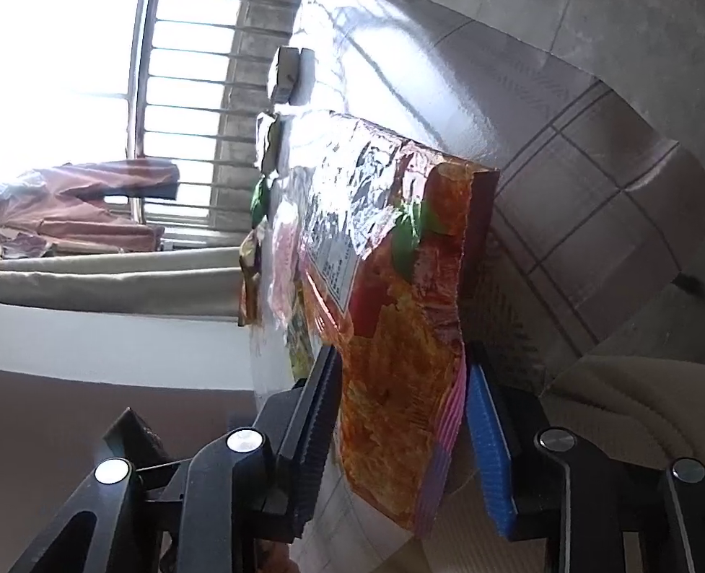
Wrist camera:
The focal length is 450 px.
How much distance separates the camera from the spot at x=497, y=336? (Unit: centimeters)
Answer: 11.3 centimeters
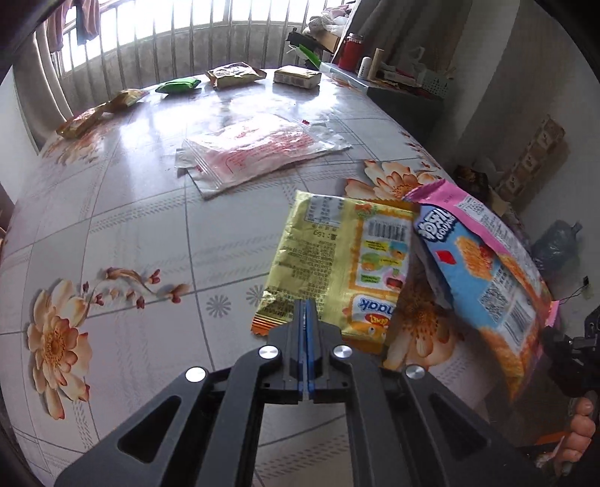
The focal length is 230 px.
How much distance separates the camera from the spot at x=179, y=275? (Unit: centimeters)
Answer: 13.2 centimeters
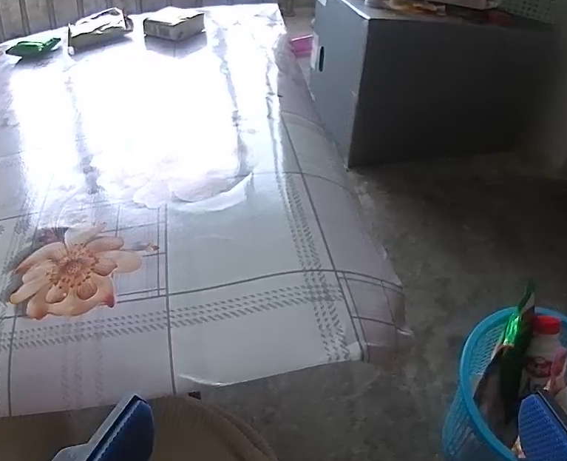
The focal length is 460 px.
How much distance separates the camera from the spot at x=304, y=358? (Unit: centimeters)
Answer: 21.9 centimeters
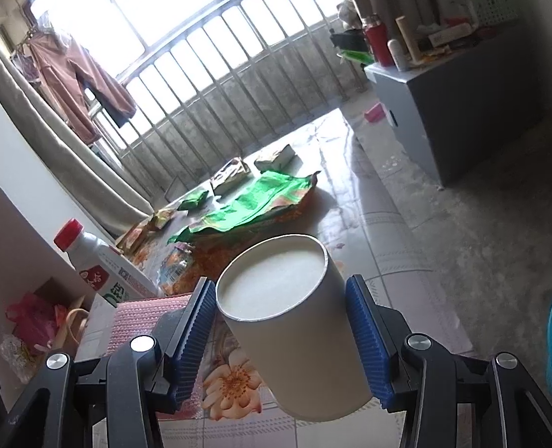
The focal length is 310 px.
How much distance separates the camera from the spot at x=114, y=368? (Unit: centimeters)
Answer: 6.5 centimeters
